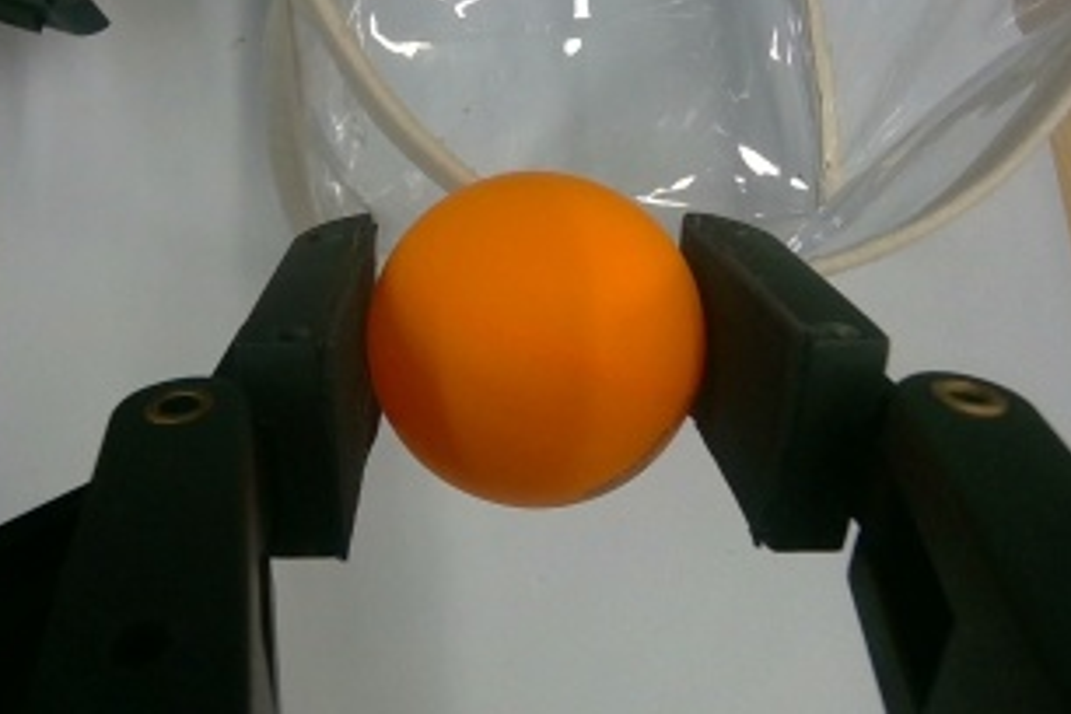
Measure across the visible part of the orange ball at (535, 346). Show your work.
True span ≈ 4.3 cm
Edge pixels: (535, 173), (535, 505)
Span in pixels = 505 − 173 = 332 px
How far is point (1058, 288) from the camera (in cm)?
33.3
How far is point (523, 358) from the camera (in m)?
0.087
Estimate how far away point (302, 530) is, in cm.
8.2
